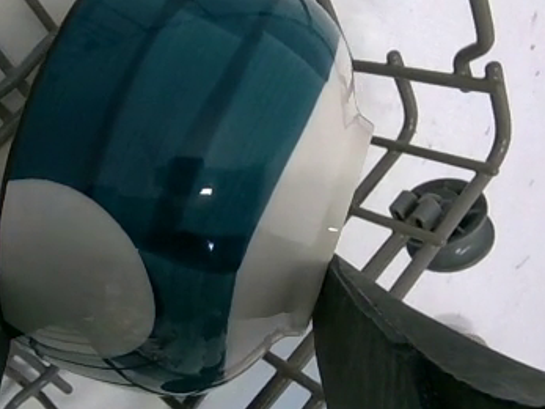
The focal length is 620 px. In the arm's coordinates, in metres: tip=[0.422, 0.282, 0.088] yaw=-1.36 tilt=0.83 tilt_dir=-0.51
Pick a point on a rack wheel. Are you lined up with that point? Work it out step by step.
Rack wheel: at (424, 206)
Spot straight below the gripper: (161, 265)
Offset right in the image ≈ 0.096 m
Offset up in the image ≈ -0.001 m
Image right, in the arm's axes = (cos(yaw), sin(yaw)) = (cos(-1.36), sin(-1.36)) = (0.209, -0.978)
Image up, in the arm's axes = (-sin(yaw), cos(yaw)) = (0.978, 0.209)
Move = offset right × image right + offset up × image up = 0.096 × (0.209, -0.978) + (-0.001) × (0.978, 0.209) = (0.019, -0.094) m
Target = tip + move = (0.422, 0.282) + (0.019, -0.094) = (0.441, 0.188) m
Length of the move = √(0.019² + (-0.094)²) = 0.096 m
Lined up (within 0.02 m)? 0.096 ≥ 0.02, so no
